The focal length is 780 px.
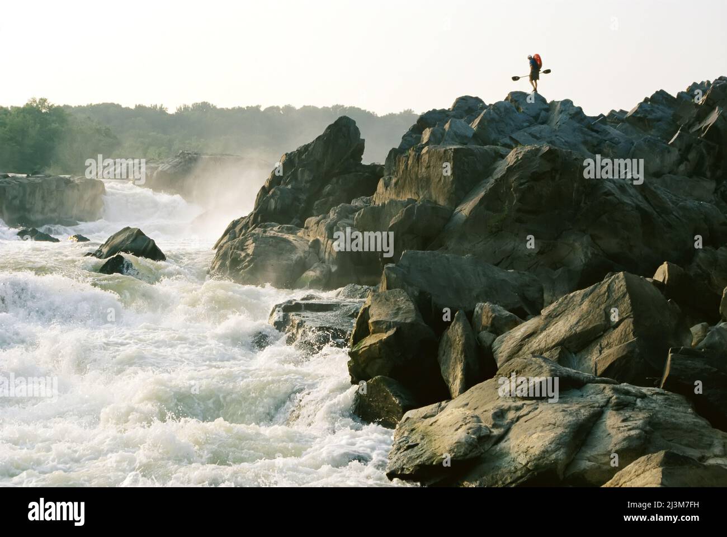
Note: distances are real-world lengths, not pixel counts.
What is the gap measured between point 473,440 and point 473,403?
4.46ft

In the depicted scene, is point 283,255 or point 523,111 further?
point 523,111

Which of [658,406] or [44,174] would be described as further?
[44,174]

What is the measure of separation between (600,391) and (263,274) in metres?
19.4

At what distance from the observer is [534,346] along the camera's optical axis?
13641 mm

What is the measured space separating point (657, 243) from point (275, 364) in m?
12.7

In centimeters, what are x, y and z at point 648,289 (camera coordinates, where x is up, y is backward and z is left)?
(-37, -1390, -506)

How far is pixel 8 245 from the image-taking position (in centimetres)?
3650

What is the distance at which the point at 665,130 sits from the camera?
43.9 m

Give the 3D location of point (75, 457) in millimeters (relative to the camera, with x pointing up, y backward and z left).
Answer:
(-3067, -12734, 4675)

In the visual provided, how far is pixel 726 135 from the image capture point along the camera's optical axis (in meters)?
37.8

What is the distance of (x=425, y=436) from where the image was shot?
12109mm

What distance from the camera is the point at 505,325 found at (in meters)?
15.1

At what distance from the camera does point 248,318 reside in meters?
23.0

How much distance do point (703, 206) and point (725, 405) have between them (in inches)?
674

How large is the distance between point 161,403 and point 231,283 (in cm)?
1219

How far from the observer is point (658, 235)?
24016mm

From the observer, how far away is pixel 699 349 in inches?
481

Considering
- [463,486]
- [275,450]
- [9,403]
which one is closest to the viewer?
[463,486]

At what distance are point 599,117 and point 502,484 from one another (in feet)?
121

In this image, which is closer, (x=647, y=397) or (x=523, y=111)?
(x=647, y=397)

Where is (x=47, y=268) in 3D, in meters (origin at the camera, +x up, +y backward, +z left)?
(0.01, -28.02, 11.29)

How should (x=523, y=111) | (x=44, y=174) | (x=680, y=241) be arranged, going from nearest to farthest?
(x=680, y=241), (x=523, y=111), (x=44, y=174)
